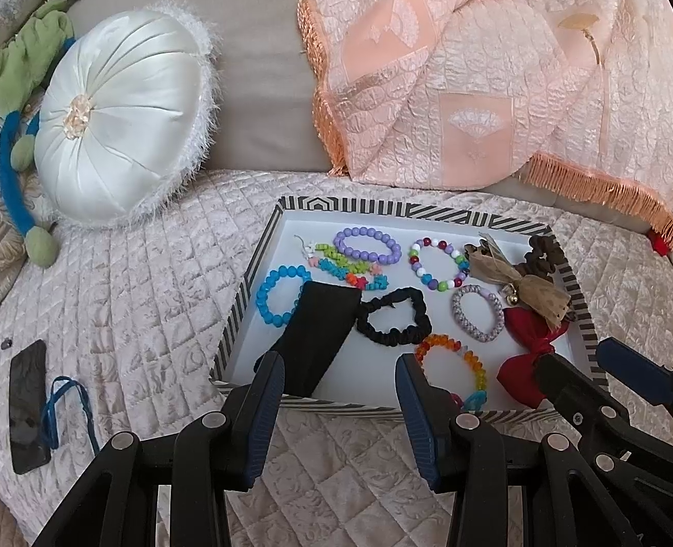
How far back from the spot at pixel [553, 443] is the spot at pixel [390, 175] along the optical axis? 37.8 cm.
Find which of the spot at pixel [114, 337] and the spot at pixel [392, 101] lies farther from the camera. The spot at pixel [392, 101].
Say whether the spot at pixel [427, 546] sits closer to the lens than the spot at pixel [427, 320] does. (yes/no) Yes.
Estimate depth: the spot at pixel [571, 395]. 9.6 cm.
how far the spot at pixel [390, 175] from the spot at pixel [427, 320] 24.8 cm.
